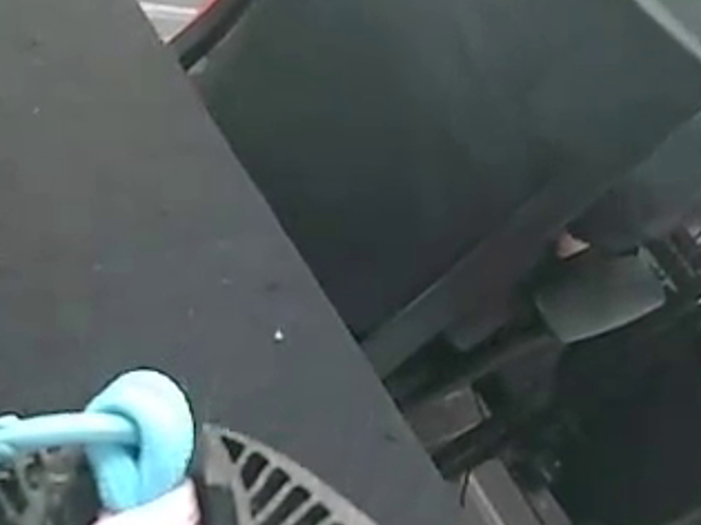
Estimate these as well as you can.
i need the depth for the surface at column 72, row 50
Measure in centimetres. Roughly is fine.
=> 58
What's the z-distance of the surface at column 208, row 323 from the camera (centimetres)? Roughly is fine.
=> 51
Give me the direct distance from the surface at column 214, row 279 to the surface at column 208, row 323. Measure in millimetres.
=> 31
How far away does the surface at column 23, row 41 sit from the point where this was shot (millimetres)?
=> 554
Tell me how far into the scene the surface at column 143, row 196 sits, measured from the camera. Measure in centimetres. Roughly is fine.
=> 54
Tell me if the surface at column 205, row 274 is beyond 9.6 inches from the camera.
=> Yes.
